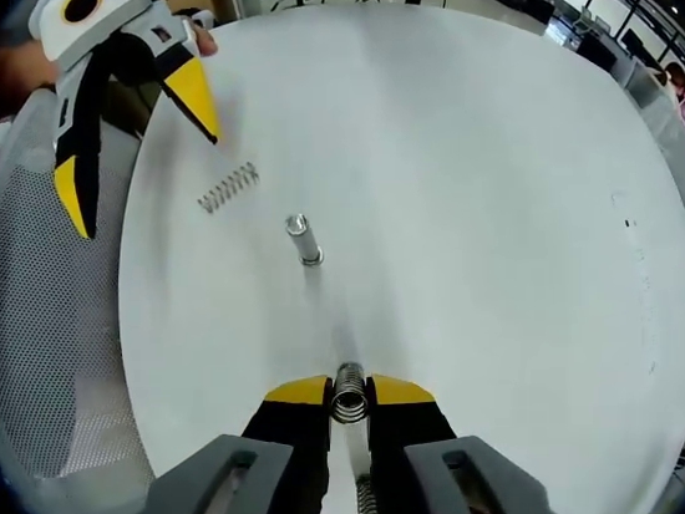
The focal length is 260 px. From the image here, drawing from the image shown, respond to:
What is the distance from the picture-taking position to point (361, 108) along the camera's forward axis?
0.218 meters

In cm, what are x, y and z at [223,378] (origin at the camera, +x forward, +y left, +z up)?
(15.5, 8.2, -8.4)

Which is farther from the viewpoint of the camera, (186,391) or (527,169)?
(527,169)

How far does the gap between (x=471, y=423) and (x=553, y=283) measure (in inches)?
5.26

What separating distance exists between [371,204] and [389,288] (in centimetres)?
6.2

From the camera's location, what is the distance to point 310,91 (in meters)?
0.226

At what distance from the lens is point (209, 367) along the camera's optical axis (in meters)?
0.157

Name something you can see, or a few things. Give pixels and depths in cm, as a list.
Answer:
- held spring (350, 392): 10.1 cm

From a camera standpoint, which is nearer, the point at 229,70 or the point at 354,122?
the point at 354,122

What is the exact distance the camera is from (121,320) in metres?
0.165

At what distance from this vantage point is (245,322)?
0.545 ft

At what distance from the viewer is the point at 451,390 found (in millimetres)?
152

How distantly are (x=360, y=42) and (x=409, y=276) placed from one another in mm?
303

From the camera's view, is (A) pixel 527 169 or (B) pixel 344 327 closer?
(B) pixel 344 327

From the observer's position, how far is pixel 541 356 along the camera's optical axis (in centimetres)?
15.4

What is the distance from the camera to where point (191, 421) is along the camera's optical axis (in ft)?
0.473

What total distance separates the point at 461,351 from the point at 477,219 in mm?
101

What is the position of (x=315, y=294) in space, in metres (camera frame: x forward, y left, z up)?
(0.171, 0.018, -0.024)
